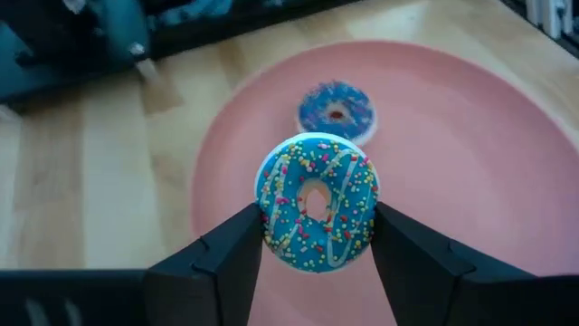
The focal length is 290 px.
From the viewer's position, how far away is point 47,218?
0.173 meters

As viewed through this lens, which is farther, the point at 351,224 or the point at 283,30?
the point at 283,30

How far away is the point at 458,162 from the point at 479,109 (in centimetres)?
3.6

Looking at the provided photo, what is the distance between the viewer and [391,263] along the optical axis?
8.5cm

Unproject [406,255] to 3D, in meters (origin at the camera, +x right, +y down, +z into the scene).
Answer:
(0.030, 0.023, 0.077)

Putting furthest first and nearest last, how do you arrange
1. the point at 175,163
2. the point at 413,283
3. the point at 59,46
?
the point at 59,46
the point at 175,163
the point at 413,283

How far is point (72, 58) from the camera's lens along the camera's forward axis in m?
0.210

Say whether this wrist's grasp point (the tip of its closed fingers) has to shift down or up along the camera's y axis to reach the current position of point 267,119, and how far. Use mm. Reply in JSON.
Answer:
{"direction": "up", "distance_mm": 47}

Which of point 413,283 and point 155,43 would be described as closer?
point 413,283

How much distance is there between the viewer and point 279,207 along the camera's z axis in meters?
0.098

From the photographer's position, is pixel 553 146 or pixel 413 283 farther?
pixel 553 146

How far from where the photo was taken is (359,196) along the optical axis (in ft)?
0.320

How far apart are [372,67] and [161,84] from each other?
15.5cm

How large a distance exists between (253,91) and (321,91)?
0.137 ft

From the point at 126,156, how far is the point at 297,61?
0.128m

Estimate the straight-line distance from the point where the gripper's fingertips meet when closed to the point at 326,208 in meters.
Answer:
0.009

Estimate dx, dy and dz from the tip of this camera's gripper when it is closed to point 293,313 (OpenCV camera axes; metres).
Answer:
(-0.009, 0.046, 0.019)

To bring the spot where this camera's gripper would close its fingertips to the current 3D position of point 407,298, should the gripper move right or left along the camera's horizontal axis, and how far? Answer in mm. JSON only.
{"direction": "right", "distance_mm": 21}

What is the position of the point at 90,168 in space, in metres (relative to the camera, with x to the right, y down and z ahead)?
(-0.131, 0.002, 0.188)

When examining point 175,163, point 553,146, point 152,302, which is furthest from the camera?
point 175,163

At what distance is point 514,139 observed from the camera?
16.0 cm

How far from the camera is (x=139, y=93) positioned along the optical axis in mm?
219

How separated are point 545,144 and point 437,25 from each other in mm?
136

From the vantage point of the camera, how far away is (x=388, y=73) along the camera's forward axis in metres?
0.193

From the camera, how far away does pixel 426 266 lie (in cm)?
6.7

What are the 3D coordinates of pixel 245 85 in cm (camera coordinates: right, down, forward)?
(-2.8, -4.9, 17.9)

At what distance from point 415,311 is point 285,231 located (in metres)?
0.044
